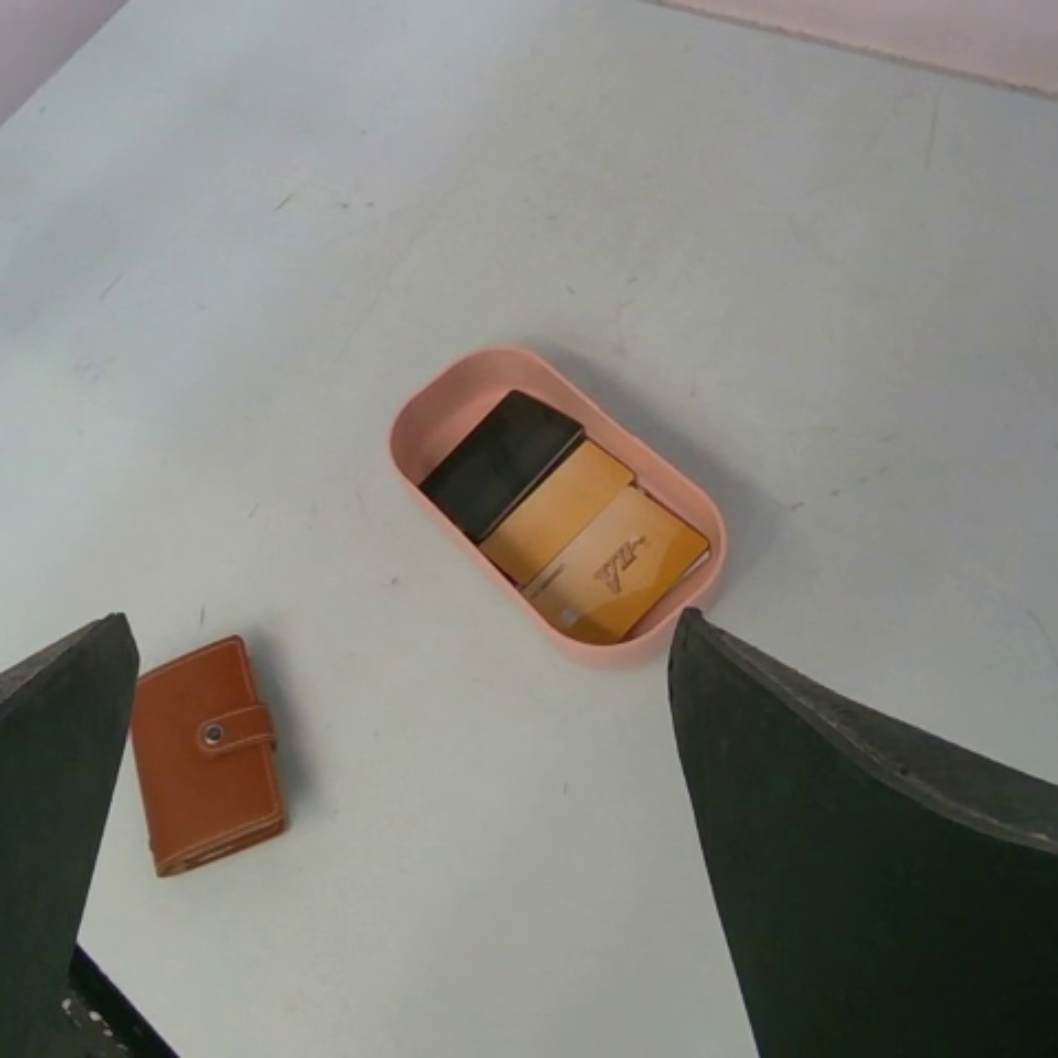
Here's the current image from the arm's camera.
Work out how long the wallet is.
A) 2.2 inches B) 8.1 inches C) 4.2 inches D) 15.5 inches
C
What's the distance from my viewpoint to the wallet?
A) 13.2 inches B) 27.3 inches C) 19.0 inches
C
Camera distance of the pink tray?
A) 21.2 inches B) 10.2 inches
A
